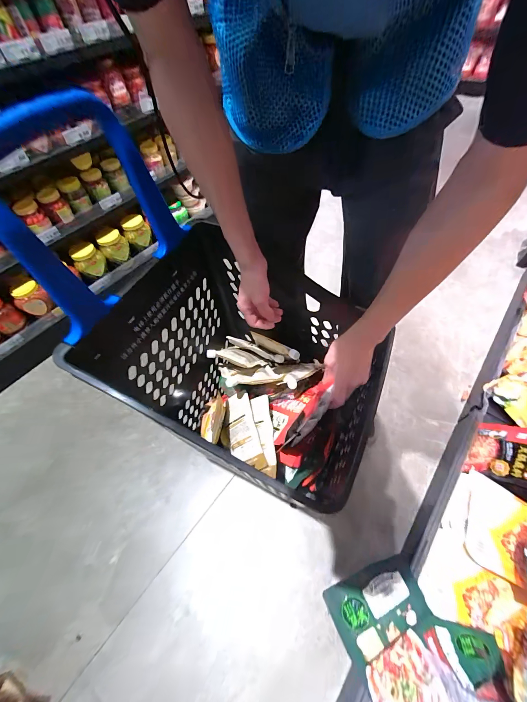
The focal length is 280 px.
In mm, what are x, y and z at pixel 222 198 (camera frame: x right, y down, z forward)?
(-58, -217, 390)

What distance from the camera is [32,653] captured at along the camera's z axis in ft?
2.265

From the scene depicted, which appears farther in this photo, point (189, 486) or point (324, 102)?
point (189, 486)

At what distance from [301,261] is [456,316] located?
0.923 metres

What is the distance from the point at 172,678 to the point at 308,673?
12.44 inches

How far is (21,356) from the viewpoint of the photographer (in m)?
1.075

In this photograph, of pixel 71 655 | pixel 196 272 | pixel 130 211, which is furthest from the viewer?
pixel 130 211

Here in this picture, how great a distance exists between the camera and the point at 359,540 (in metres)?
0.754

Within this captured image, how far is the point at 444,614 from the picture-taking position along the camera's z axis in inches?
20.71

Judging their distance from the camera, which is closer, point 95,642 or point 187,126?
point 187,126

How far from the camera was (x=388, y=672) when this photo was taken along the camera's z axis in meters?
0.472

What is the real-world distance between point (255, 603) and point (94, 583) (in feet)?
1.460

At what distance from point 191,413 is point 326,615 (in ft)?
1.962

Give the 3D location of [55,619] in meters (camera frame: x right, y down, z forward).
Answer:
(-0.547, 0.708, 0.725)

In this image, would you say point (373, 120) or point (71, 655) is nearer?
point (373, 120)

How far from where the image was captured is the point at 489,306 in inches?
46.88

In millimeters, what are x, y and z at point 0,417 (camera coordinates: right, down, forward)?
(-1002, 253, 1050)

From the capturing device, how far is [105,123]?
39.2 cm

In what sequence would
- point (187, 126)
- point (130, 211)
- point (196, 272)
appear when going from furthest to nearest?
point (130, 211)
point (196, 272)
point (187, 126)

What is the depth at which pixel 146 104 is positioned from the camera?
3.567 ft

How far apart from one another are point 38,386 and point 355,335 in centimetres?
131.1

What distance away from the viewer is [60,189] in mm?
1008

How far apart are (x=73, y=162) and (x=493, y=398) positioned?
5.326 feet
